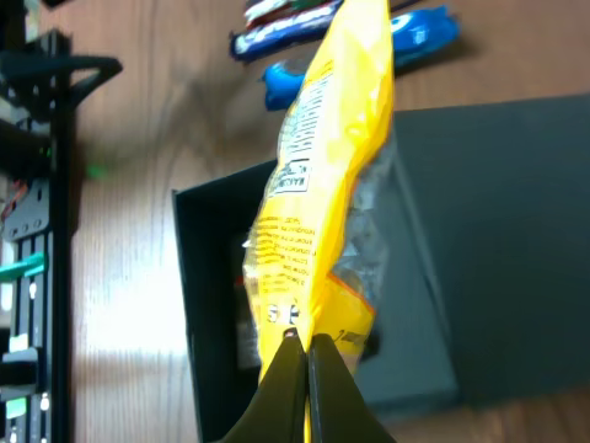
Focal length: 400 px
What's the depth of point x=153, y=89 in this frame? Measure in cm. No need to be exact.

49 cm

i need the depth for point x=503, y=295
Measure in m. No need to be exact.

0.25 m

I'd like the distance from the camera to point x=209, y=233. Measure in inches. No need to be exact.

14 in

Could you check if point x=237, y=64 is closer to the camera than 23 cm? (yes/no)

no

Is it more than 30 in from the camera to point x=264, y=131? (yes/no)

no

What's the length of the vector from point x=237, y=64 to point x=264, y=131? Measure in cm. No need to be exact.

10 cm

